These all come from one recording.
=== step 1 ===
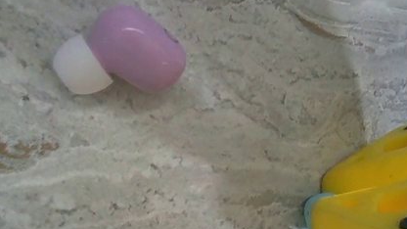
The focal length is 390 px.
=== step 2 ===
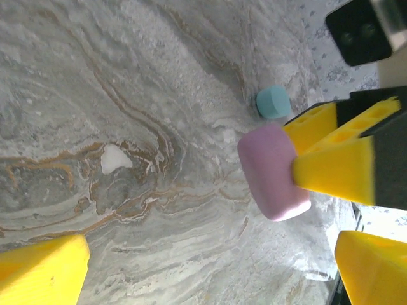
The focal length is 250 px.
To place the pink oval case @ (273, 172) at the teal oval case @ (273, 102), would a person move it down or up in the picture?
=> up
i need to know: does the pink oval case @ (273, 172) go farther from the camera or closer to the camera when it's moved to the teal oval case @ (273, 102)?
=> farther
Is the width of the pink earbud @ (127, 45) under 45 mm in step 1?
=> Yes
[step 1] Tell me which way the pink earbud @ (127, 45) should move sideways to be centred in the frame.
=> right
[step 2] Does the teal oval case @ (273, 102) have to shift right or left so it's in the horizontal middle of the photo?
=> left
